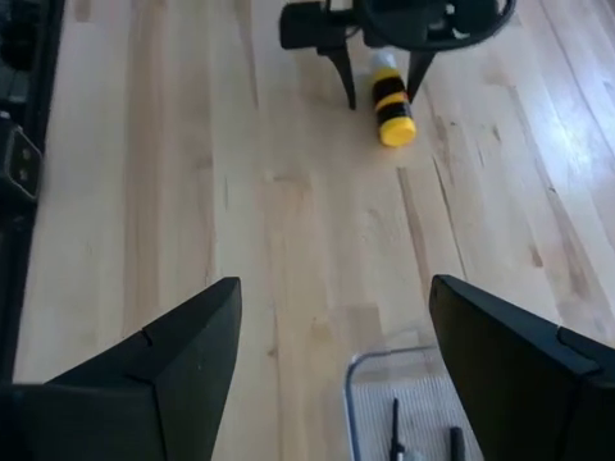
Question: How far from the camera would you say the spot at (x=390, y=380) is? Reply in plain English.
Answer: 33.5 cm or so.

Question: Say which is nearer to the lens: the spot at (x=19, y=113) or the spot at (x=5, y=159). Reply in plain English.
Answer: The spot at (x=5, y=159) is closer.

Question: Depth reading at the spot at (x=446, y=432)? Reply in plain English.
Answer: Roughly 32.6 cm from the viewpoint.

